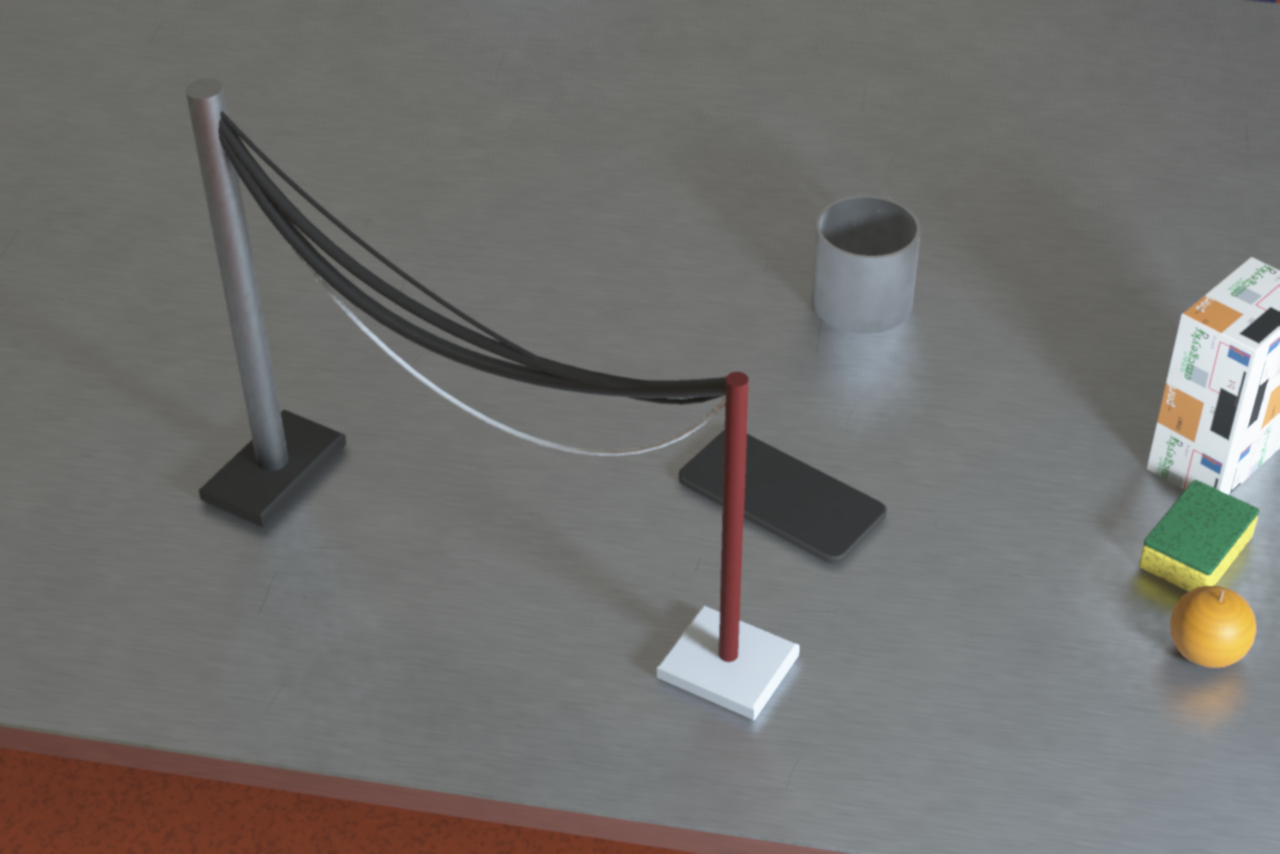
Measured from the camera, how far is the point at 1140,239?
1.858 metres

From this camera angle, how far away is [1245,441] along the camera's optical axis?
61.83 inches

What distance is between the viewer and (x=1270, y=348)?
150.5 cm

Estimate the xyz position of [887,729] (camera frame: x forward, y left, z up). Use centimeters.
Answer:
(143.3, -17.9, -21.8)

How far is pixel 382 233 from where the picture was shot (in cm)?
187.6

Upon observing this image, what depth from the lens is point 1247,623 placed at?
1443 millimetres

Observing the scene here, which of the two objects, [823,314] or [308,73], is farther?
[308,73]

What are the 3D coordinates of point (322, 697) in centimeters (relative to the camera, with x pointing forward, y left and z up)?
(146.0, 23.3, -19.9)

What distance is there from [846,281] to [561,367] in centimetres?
44.0

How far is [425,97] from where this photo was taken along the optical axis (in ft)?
6.713

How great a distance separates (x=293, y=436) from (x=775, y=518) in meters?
0.406

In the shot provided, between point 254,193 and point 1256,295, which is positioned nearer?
point 254,193

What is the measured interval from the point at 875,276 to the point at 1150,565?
354mm

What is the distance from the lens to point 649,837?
1.388 metres

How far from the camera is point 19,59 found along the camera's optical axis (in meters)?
2.107

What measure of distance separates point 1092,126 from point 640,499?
69.7 centimetres

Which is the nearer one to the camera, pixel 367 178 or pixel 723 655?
pixel 723 655
